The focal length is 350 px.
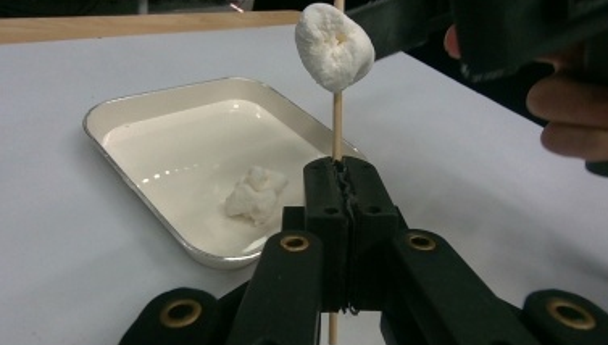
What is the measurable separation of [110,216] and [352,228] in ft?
0.51

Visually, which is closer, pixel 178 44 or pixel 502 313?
pixel 502 313

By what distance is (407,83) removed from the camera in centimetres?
45.6

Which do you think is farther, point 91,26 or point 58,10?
point 58,10

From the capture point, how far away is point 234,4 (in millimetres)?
2402

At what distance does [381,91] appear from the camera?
1.353ft

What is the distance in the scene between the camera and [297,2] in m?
1.17

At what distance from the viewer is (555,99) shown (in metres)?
0.16

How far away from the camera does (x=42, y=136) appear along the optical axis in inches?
8.48

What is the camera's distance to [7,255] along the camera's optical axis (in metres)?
0.16

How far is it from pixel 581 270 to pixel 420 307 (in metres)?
0.28

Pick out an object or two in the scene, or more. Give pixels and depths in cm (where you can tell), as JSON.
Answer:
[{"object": "tray", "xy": [134, 105], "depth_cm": 24.2}, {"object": "skewer", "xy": [336, 123]}]

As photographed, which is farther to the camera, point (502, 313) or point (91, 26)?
point (91, 26)

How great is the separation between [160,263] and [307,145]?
147mm

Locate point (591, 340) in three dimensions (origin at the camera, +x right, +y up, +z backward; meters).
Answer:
(0.042, -0.025, -0.051)

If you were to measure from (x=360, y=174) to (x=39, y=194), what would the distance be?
0.18 m

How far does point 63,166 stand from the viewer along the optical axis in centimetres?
20.2

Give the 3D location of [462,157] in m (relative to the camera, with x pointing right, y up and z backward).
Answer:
(0.156, 0.015, -0.344)
